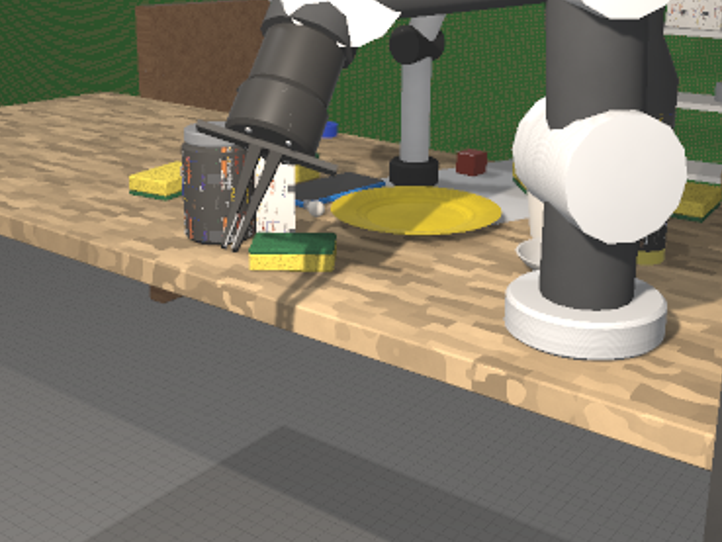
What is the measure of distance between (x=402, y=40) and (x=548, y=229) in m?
0.520

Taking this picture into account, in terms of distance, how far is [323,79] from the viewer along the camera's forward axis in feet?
2.619

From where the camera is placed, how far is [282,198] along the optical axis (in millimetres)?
1069

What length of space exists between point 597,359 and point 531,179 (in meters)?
0.164

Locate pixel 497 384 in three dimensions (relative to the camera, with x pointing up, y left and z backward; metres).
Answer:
(-0.093, -0.114, -0.803)

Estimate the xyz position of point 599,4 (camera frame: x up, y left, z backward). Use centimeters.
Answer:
(20.3, -18.2, -71.1)

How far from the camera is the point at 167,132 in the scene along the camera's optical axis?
1651mm

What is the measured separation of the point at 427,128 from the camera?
4.294ft

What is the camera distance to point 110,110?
1.823m

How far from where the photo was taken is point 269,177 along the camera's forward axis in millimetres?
791

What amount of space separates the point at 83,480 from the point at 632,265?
183.8cm

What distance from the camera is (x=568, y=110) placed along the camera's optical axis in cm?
77.5

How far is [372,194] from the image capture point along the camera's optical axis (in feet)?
4.090
